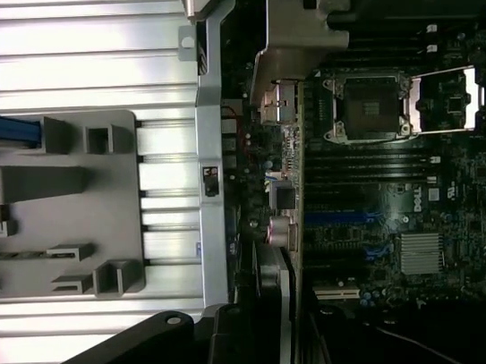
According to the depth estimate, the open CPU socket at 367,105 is 14.6 inches from the camera.
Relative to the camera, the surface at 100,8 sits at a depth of 15.6 inches.
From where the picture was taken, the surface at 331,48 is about 4.1 inches away.
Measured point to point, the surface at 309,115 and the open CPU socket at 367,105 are 2.5 inches apart.
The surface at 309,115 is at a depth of 14.6 inches.
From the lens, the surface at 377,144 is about 14.7 inches away.
